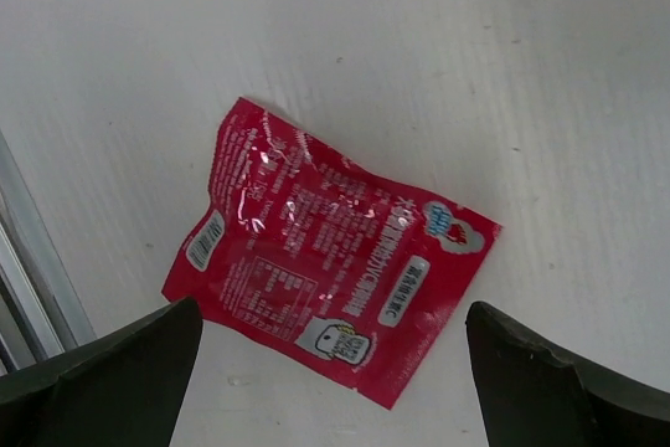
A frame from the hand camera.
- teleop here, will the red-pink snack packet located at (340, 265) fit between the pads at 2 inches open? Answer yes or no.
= no
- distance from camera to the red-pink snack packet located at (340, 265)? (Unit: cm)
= 18.1
